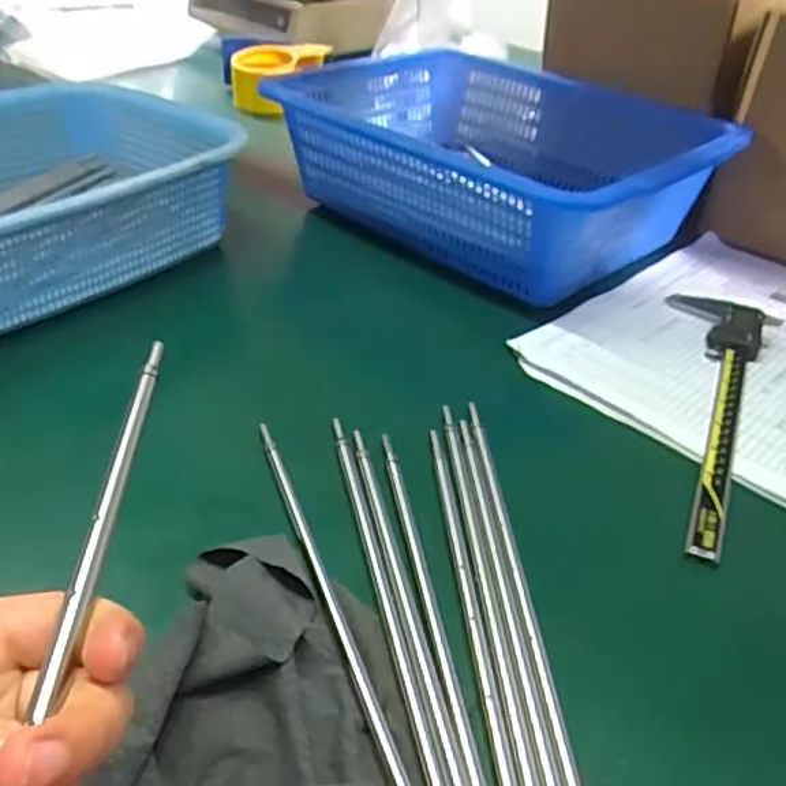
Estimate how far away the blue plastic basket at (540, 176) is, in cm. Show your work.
Opposite edges: (260, 86), (694, 204)
Real size ≈ 40.0 cm
Size in the image = √((694 − 260)² + (204 − 86)²) = 450 px
Focal length ≈ 770 px
Distance from the camera = focal length × real size ÷ size in the image = 770 × 40.0 ÷ 450 = 68.4 cm
